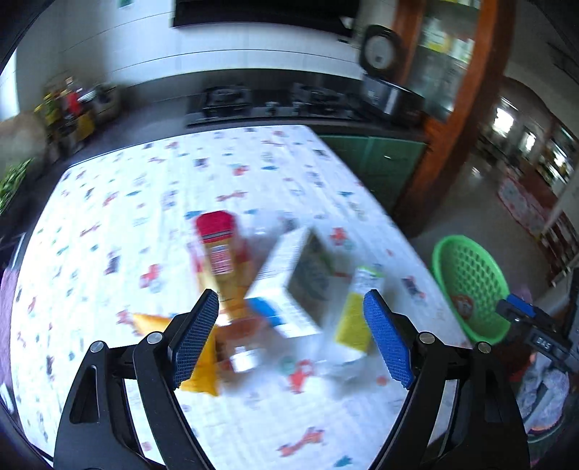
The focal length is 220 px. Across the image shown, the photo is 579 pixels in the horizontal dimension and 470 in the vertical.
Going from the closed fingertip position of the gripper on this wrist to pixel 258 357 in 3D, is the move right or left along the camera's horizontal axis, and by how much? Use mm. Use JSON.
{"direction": "left", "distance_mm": 29}

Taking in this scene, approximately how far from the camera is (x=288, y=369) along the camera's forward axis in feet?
0.683

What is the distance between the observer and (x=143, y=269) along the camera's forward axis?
258mm

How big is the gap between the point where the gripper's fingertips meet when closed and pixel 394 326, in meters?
0.067

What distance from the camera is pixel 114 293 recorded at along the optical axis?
0.225 meters

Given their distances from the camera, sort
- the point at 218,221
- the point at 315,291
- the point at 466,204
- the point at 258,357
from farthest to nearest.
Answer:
1. the point at 466,204
2. the point at 218,221
3. the point at 315,291
4. the point at 258,357

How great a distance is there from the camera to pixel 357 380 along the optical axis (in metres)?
0.204

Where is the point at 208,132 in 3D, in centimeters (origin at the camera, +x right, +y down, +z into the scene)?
(-22.5, -27.6, 53.8)

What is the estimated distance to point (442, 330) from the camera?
0.819 ft

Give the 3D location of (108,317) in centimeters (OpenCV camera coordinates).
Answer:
(-23.7, 10.9, 20.2)

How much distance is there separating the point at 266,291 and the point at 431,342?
0.135m

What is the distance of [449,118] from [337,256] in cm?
104.1

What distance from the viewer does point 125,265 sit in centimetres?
25.6

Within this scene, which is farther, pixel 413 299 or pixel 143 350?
pixel 413 299

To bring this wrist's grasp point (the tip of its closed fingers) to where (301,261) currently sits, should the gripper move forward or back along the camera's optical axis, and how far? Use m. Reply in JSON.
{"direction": "forward", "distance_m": 0.075}

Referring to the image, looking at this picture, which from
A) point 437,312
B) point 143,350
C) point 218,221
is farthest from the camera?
point 437,312

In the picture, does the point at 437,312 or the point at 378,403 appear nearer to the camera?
the point at 378,403

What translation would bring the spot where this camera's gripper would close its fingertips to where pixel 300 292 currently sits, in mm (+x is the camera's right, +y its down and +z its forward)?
(8, 15, 55)

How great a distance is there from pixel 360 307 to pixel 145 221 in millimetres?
340

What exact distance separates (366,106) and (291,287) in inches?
41.13

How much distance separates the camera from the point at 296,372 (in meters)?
0.207

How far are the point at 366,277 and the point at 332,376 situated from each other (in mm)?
120

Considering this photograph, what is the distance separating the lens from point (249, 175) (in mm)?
420

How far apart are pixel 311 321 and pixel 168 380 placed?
0.473 feet

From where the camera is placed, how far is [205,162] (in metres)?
0.436

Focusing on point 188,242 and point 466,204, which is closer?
point 188,242

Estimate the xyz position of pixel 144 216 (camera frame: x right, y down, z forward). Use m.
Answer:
(-0.248, -0.028, 0.318)
